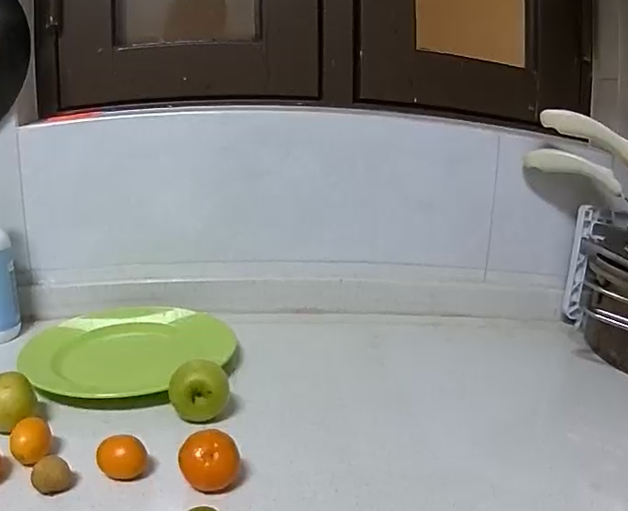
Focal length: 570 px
Estimate, in the real 3D scene, the distance from the surface at (x=29, y=41) to the green plate at (x=128, y=358). (Use "absent" if it's out of view.)
Just about 39.8 centimetres.
Estimate depth: the green apple at (x=197, y=390). (Use "absent" if it's out of view.)
Approximately 42.3 centimetres.
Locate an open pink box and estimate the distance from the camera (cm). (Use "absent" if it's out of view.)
absent
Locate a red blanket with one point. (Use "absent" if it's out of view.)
absent
